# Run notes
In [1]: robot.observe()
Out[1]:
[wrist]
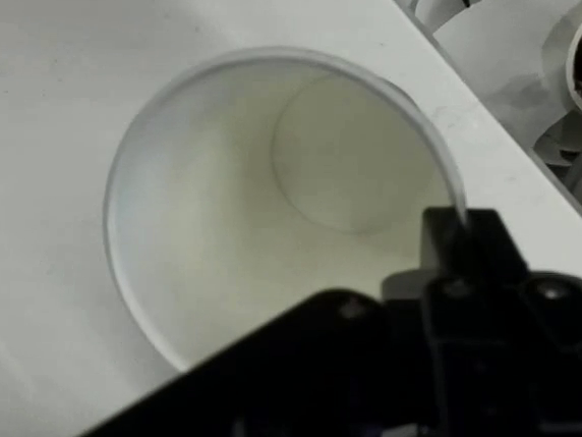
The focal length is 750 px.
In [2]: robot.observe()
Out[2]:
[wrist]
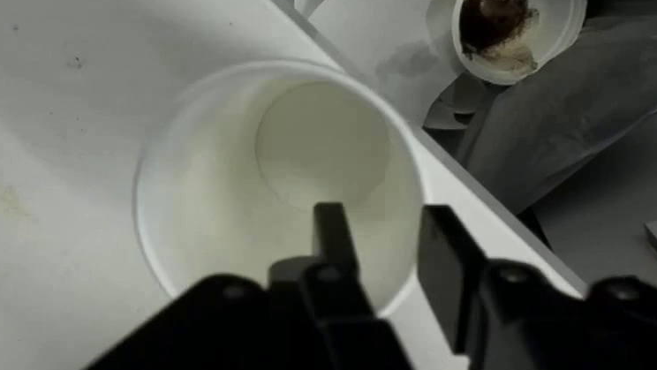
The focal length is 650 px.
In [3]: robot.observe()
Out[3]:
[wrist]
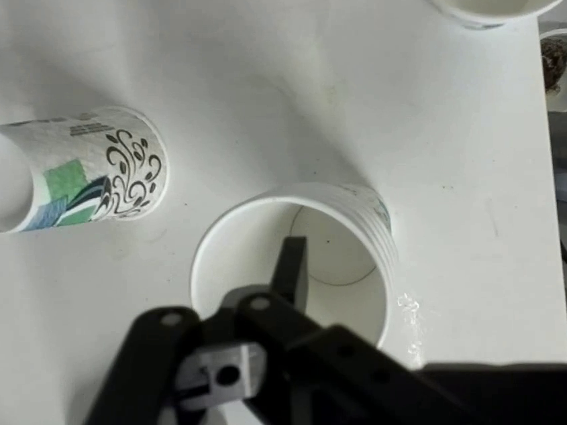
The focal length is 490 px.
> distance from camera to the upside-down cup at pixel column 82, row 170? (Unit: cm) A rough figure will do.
32 centimetres
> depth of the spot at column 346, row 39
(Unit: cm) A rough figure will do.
33 centimetres
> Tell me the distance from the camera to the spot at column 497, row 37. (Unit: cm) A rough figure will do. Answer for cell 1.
81 centimetres
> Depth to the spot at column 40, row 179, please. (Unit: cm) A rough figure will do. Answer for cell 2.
32 centimetres
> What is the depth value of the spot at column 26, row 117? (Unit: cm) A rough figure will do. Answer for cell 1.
49 centimetres
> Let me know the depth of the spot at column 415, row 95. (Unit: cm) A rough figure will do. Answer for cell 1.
40 centimetres
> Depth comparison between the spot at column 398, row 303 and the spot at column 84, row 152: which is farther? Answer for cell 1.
the spot at column 84, row 152
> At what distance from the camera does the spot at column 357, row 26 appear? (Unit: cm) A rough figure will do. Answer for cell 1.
41 centimetres
